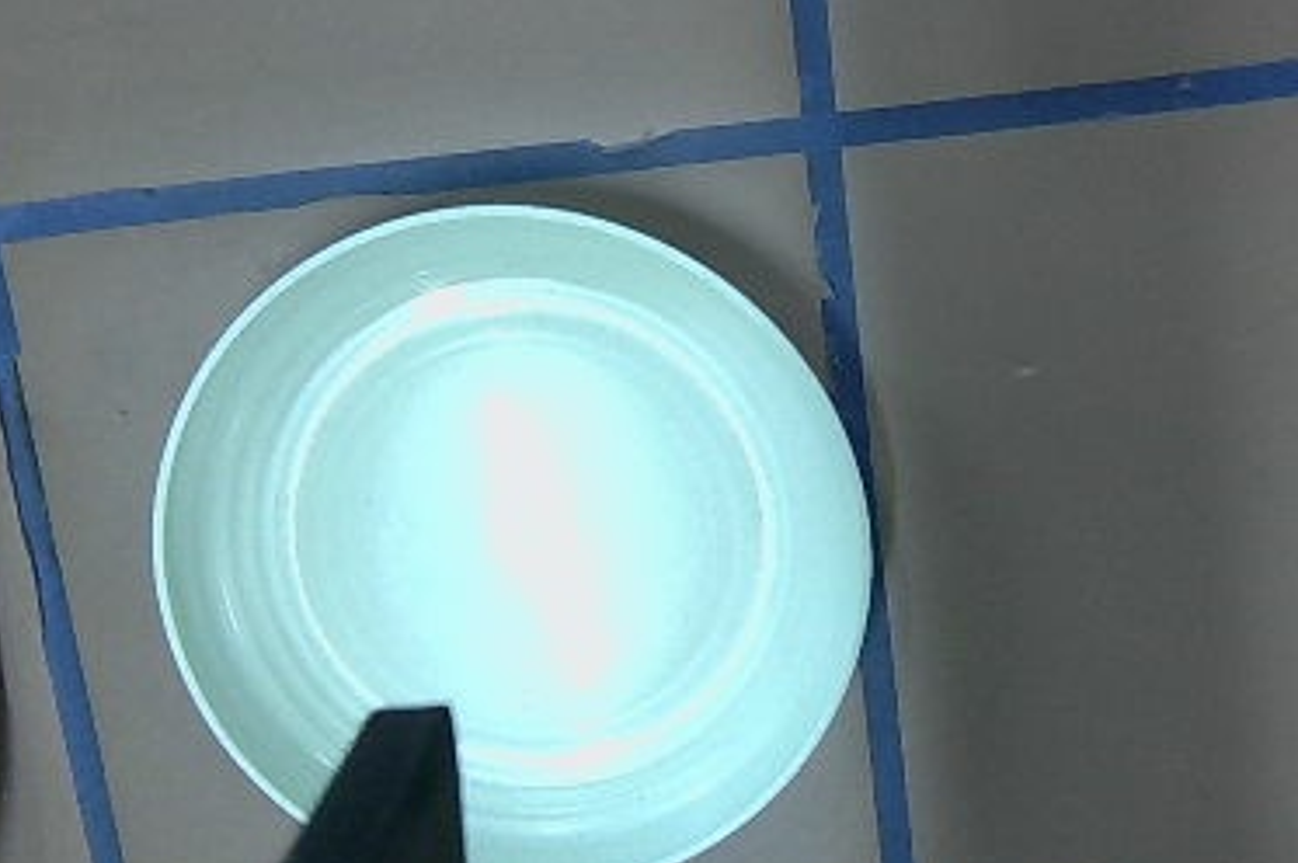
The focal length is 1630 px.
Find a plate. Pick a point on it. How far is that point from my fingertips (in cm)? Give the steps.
Where the fingertips would meet: at (945, 745), depth ≈ 15.9 cm
Plate: at (502, 468), depth ≈ 46.1 cm
Ahead = object depth − fingertip depth = 46.1 − 15.9 = 30.2 cm
Right of the fingertips ≈ -10.4 cm
Down from the fingertips ≈ -0.5 cm
Distance = √(ahead² + right² + down²) = √(30.2² + (-10.4)² + (-0.5)²) = 31.9 cm
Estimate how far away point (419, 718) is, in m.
0.139
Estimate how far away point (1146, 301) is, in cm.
45.5
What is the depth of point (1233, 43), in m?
0.441
